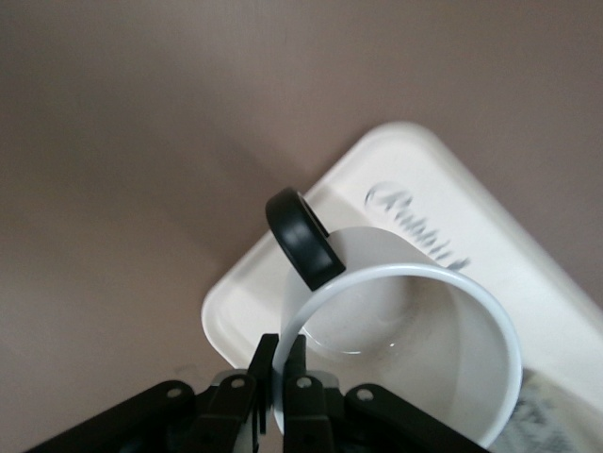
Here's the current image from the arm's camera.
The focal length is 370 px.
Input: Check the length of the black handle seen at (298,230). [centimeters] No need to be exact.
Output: 4 cm.
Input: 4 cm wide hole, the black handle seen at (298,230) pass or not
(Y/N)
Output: Y.
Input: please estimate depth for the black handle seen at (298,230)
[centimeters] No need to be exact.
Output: 13 cm.
